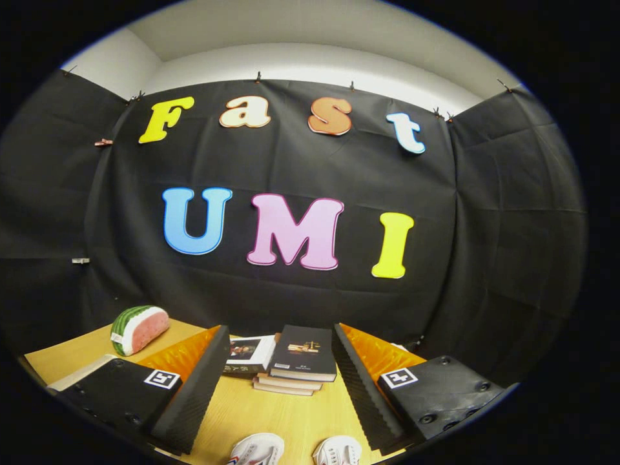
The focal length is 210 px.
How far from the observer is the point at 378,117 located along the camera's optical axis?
0.874 m

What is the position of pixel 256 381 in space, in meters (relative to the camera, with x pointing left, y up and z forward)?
(0.125, -0.438, 0.400)

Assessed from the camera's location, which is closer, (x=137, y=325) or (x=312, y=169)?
(x=137, y=325)

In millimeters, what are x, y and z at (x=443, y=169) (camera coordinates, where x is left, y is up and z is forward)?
(-691, 371, 883)

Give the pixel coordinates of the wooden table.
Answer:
[279, 413]

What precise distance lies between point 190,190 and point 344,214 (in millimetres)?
635

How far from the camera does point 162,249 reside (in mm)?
726

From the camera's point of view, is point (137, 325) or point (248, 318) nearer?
point (137, 325)

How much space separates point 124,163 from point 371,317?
4.692ft

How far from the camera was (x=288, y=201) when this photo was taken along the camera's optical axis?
2.650 ft

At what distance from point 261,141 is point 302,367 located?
0.921 meters

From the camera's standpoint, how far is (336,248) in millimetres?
823

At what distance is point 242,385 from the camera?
408 millimetres

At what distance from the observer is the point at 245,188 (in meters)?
0.788

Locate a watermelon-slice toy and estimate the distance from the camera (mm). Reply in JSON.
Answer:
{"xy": [139, 329], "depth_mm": 414}

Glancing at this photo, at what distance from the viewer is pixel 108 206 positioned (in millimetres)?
630

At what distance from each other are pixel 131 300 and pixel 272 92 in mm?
1334

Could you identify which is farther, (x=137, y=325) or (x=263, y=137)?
(x=263, y=137)

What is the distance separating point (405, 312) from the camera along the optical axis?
854 millimetres
